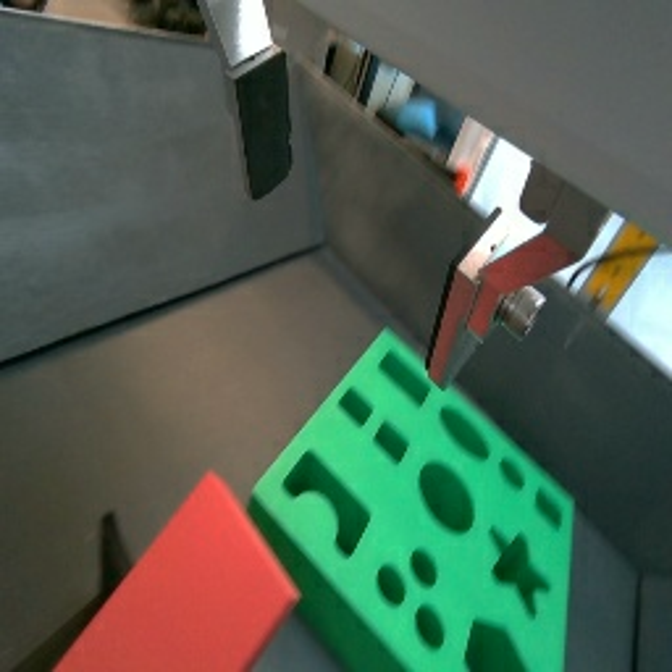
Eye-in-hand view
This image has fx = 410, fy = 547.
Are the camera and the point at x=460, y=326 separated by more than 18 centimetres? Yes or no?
No
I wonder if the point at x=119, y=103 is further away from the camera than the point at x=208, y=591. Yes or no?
Yes
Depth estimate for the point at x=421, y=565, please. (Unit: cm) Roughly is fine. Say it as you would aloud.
Thirty-one centimetres
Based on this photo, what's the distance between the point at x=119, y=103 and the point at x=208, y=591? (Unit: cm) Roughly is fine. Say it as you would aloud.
Thirty-seven centimetres
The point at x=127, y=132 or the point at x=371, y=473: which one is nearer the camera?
The point at x=371, y=473
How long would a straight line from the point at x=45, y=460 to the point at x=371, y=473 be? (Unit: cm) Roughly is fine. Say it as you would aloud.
Twenty-four centimetres
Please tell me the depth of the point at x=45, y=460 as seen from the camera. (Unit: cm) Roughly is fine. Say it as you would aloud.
Twenty-nine centimetres
